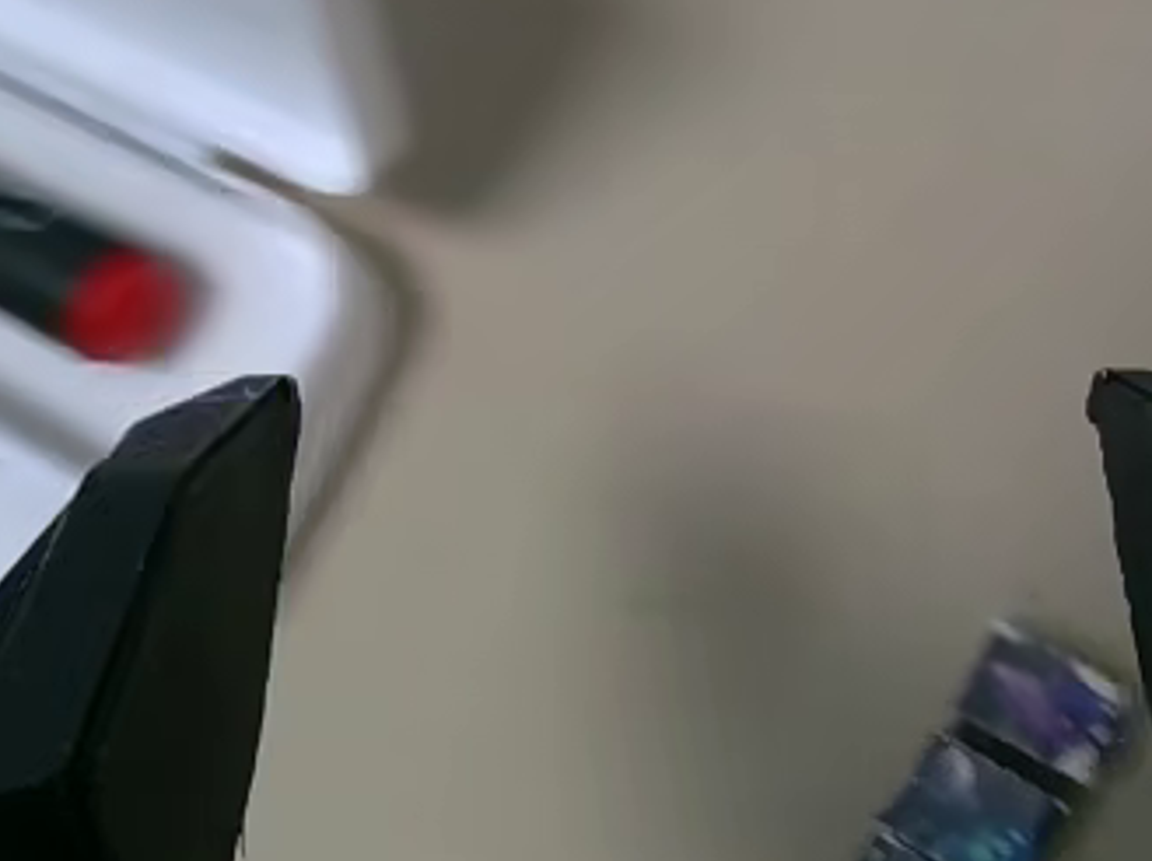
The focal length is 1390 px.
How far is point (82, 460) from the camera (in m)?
0.204
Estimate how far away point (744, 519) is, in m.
0.183
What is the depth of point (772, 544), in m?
0.181
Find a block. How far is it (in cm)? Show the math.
Pixel: (982, 799)
Endpoints: (916, 765), (1056, 852)
Size in pixels = sqrt((1056 - 916)^2 + (852 - 765)^2) = 165 px
Real size: about 1.8 cm
Depth = focal length * real size / size in pixels = 1390 * 1.8 / 165 = 15.2 cm
